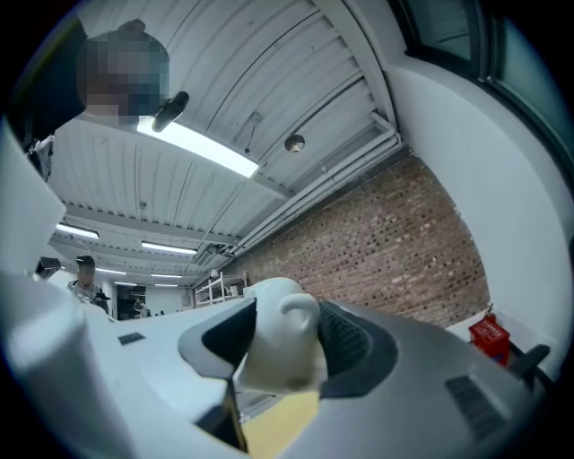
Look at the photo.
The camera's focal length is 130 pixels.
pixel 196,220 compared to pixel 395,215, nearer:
pixel 395,215
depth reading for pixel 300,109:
1.11 m
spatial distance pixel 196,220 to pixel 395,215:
3.11 m
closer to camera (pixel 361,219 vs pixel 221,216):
pixel 361,219
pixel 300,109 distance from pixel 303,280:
2.20 m
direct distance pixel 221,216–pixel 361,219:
2.32 m
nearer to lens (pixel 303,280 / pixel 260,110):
pixel 260,110
